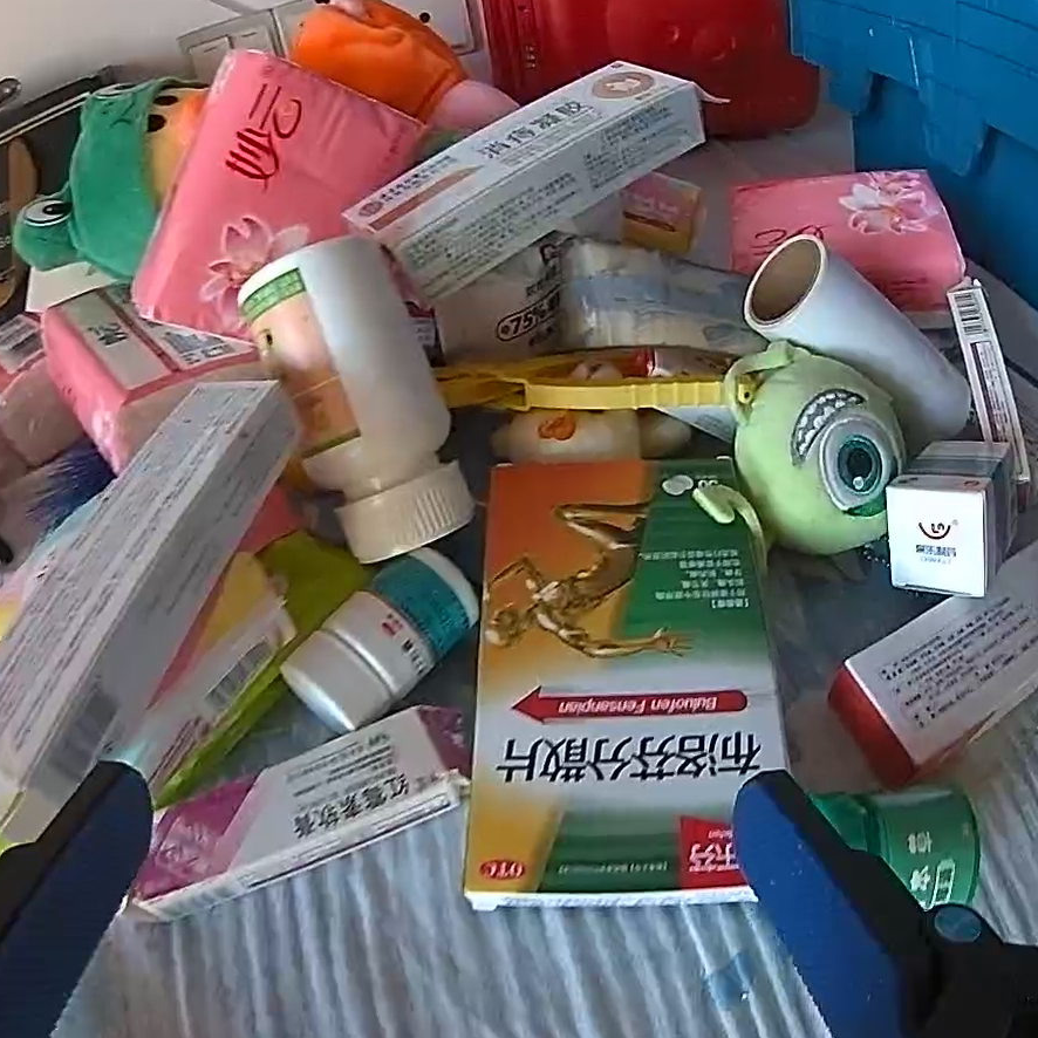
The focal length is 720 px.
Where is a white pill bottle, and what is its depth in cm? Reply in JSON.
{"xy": [357, 396], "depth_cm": 21.5}
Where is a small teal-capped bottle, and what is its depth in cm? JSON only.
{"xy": [381, 642], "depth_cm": 20.9}
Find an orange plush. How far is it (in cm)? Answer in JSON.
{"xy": [375, 50], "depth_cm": 33.8}
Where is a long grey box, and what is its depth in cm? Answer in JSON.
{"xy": [123, 595], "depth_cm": 15.8}
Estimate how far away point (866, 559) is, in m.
0.23
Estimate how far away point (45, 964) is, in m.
0.07
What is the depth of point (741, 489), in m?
0.23
